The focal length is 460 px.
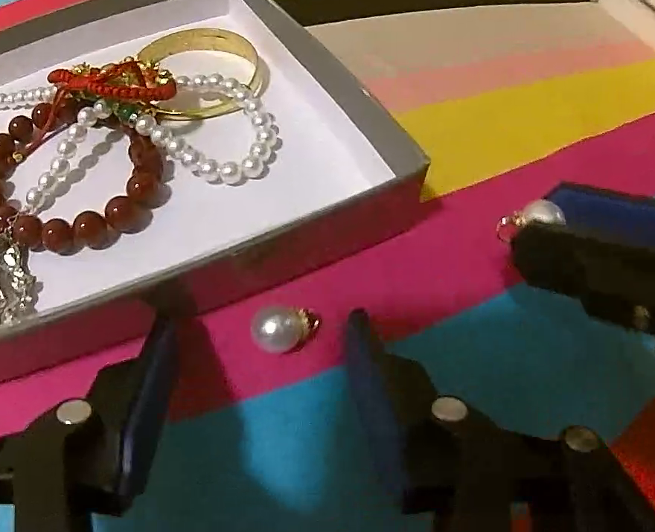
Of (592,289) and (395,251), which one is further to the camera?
(395,251)

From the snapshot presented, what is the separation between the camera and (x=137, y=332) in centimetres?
12.1

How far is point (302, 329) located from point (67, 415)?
0.070 metres

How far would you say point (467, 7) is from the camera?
0.263 meters

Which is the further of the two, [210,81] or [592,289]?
[210,81]

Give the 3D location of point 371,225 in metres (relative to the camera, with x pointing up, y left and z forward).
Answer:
(0.012, -0.013, 0.139)

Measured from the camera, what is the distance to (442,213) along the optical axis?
16.3cm

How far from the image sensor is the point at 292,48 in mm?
178

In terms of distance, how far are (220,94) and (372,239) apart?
0.092m

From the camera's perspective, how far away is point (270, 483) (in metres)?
0.110

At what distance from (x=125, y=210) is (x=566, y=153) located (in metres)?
0.188

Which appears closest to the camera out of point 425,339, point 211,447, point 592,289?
point 592,289

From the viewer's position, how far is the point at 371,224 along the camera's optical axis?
139 millimetres

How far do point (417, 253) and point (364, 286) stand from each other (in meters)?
0.023

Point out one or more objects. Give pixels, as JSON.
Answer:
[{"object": "dark red bead bracelet", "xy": [86, 229]}, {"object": "gold bangle", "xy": [220, 43]}, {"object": "shallow grey box", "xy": [324, 192]}]

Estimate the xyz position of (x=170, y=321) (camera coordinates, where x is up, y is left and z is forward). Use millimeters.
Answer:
(-15, 40, 113)

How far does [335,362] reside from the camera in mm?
130

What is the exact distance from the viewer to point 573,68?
0.236m
